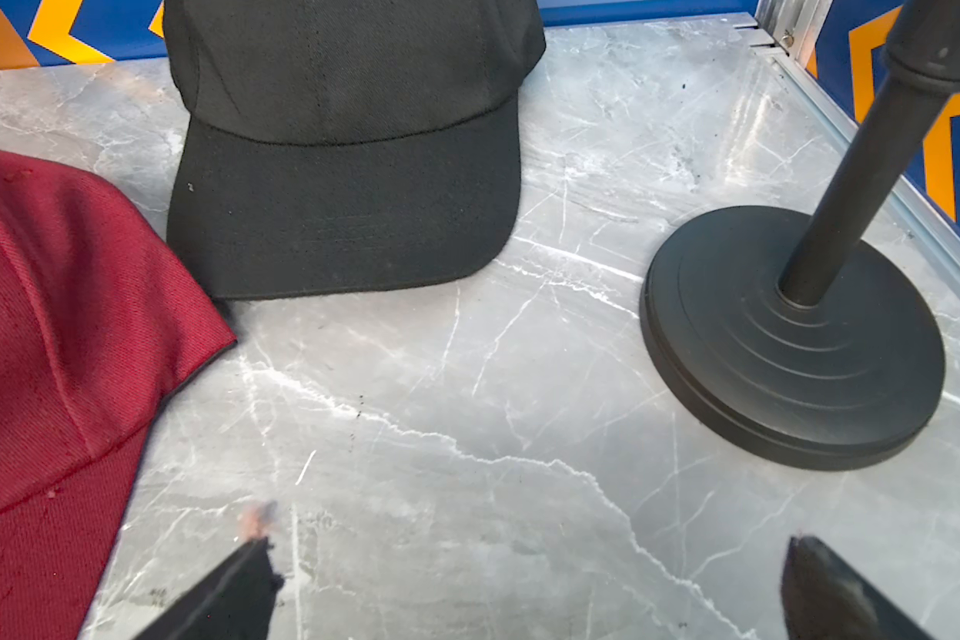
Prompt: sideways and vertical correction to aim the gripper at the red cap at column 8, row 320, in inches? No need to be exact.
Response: left 6, then up 0

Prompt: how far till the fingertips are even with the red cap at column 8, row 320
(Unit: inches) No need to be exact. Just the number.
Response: 3

